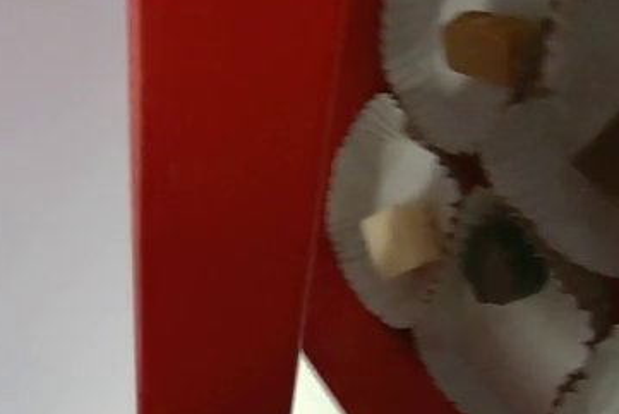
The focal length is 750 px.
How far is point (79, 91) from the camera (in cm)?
41.1
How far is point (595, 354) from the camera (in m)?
0.231
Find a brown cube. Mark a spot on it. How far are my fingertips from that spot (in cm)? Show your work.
Where the fingertips would meet: pixel (200, 412), depth ≈ 14.9 cm
Brown cube: pixel (491, 42), depth ≈ 23.6 cm
Forward = object depth - fingertip depth = 23.6 - 14.9 = 8.7 cm
Right of the fingertips ≈ 9.1 cm
Down from the fingertips ≈ -10.7 cm
Straight-line distance = sqrt(forward^2 + right^2 + down^2) = sqrt(8.7^2 + 9.1^2 + (-10.7)^2) = 16.5 cm
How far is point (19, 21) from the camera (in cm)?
37.0
